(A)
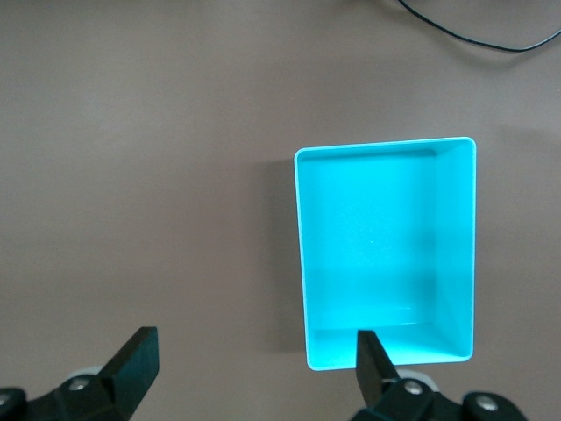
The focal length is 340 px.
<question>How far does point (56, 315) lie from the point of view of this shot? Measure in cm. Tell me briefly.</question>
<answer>The camera sees point (56, 315) at a depth of 59.1cm.</answer>
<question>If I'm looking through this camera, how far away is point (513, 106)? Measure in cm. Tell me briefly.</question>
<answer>The camera sees point (513, 106) at a depth of 53.3cm.</answer>
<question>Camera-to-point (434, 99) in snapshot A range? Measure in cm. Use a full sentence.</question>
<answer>In camera coordinates, point (434, 99) in snapshot A has a depth of 53.2cm.</answer>
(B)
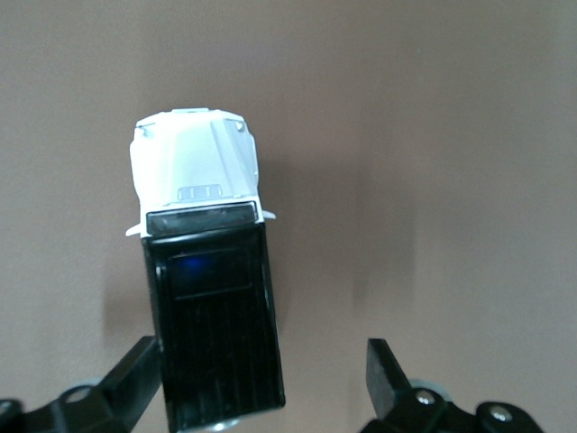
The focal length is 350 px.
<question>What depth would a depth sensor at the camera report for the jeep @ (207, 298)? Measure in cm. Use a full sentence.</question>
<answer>Relative to the camera, the jeep @ (207, 298) sits at a depth of 12.1cm.</answer>
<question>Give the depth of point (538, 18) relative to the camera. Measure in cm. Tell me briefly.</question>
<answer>Point (538, 18) appears at a camera distance of 21.9cm.</answer>
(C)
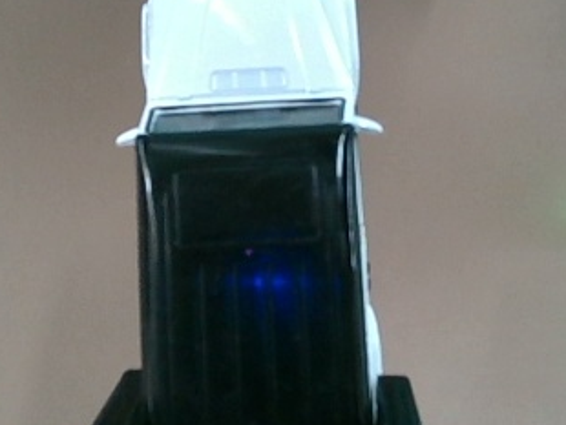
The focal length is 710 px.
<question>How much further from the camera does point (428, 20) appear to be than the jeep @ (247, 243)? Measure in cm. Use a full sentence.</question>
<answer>Measured from the camera, point (428, 20) sits behind the jeep @ (247, 243) by 32.9cm.</answer>
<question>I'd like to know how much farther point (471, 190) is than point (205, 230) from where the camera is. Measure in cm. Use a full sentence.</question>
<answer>Relative to the camera, point (471, 190) is deeper than point (205, 230) by 37.6cm.</answer>
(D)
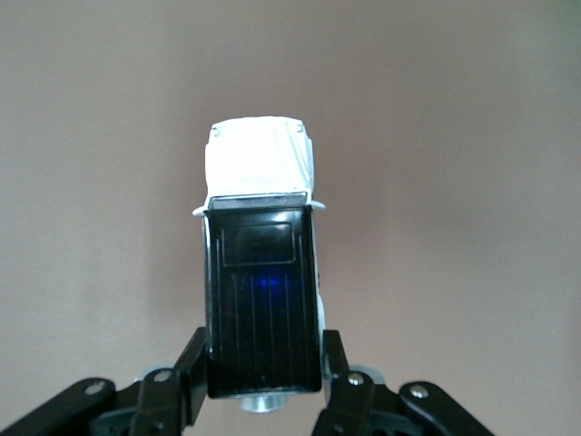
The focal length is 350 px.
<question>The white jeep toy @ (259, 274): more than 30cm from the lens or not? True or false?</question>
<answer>false</answer>
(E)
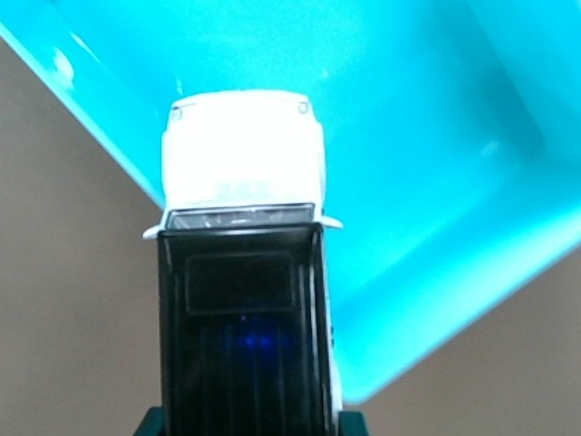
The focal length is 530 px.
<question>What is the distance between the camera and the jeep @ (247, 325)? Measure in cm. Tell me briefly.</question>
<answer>The camera is separated from the jeep @ (247, 325) by 13.4cm.</answer>
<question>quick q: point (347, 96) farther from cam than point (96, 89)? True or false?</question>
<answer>true</answer>
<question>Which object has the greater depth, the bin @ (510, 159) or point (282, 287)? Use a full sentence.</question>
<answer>In terms of distance to the camera, between the bin @ (510, 159) and point (282, 287) the larger belongs to the bin @ (510, 159).</answer>
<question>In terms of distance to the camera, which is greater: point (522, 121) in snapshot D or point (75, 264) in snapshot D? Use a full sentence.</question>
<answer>Comparing point (522, 121) in snapshot D with point (75, 264) in snapshot D, the object at greater depth is point (522, 121) in snapshot D.</answer>
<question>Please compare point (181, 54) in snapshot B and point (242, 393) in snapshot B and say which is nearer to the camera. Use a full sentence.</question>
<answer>In the depth comparison of point (181, 54) in snapshot B and point (242, 393) in snapshot B, the closer one is point (242, 393) in snapshot B.</answer>
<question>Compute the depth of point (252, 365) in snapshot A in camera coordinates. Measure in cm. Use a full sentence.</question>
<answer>The distance from the camera to point (252, 365) in snapshot A is 60.2cm.</answer>
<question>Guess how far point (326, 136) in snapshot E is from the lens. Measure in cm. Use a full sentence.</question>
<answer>In camera coordinates, point (326, 136) in snapshot E has a depth of 38.3cm.</answer>
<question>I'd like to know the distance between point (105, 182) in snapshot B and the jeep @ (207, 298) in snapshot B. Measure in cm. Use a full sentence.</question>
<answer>The segment joining point (105, 182) in snapshot B and the jeep @ (207, 298) in snapshot B has a length of 8.2cm.</answer>
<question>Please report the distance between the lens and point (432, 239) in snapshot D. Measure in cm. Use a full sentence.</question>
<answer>Point (432, 239) in snapshot D lies at roughly 25.2cm from the camera.</answer>
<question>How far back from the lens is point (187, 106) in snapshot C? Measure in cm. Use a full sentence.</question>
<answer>The camera sees point (187, 106) in snapshot C at a depth of 15.0cm.</answer>
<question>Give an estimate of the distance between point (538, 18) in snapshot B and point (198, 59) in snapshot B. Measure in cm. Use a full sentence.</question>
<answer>The actual distance between point (538, 18) in snapshot B and point (198, 59) in snapshot B is close to 21.3cm.</answer>
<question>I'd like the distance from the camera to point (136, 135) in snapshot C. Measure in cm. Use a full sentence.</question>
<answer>Point (136, 135) in snapshot C appears at a camera distance of 14.3cm.</answer>
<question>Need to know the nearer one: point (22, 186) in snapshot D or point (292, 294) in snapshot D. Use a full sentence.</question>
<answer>The nearer to the camera, of point (22, 186) in snapshot D and point (292, 294) in snapshot D, is point (292, 294) in snapshot D.</answer>
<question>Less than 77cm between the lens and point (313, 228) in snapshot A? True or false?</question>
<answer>true</answer>
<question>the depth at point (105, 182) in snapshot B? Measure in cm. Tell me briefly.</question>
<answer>Point (105, 182) in snapshot B sits 16.1cm from the camera.</answer>
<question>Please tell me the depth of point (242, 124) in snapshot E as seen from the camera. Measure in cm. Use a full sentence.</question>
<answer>From where the picture was taken, point (242, 124) in snapshot E is about 15.5cm away.</answer>
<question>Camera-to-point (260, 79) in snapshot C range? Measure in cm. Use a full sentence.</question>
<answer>The distance between the lens and point (260, 79) in snapshot C is 15.3cm.</answer>
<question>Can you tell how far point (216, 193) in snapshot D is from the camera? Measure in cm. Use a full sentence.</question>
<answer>The range from the camera to point (216, 193) in snapshot D is 13.3cm.</answer>
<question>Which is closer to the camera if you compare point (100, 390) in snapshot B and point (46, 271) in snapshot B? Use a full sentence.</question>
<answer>Between point (100, 390) in snapshot B and point (46, 271) in snapshot B, the one that comes first in depth is point (100, 390) in snapshot B.</answer>
